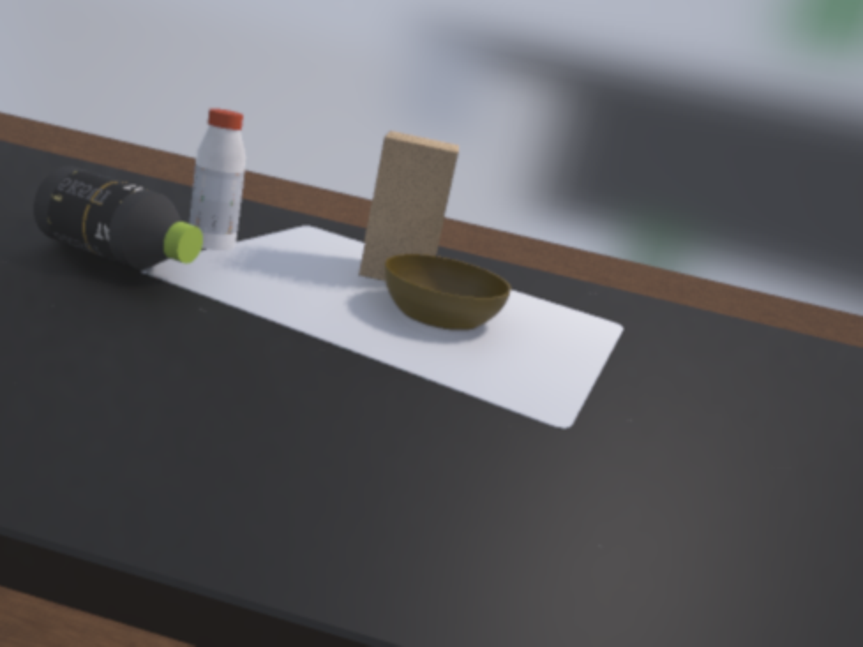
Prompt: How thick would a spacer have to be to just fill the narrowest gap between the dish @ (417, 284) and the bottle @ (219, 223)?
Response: 6.0 inches

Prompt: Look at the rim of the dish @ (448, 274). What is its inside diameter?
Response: 4.1 inches

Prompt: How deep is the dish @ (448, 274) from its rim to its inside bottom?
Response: 1.3 inches

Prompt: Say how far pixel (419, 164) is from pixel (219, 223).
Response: 7.4 inches

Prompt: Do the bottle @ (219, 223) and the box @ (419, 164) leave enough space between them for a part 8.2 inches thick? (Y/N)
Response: N

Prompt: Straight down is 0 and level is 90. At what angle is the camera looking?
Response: 70 deg

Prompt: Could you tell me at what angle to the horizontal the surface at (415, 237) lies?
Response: 90 deg

